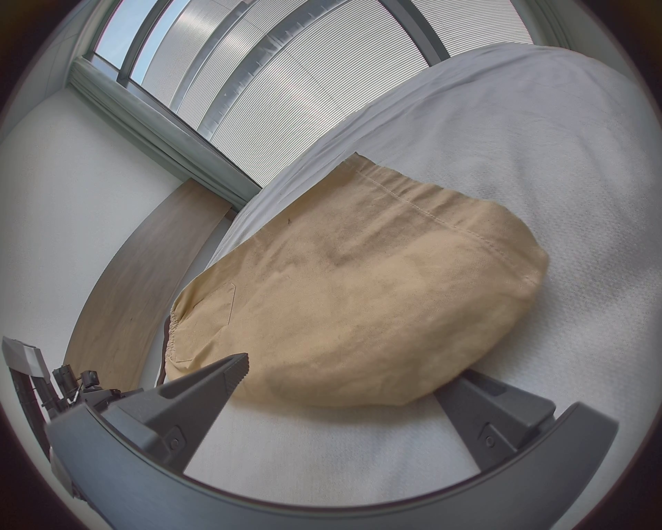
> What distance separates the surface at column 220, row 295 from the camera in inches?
10.4
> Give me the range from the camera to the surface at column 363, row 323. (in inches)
2.9
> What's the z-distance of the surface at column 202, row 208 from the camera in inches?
40.4
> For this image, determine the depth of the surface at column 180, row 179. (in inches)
39.4
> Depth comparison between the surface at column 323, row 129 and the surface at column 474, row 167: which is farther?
surface at column 323, row 129
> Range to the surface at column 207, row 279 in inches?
11.6
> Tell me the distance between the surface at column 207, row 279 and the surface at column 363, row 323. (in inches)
13.0
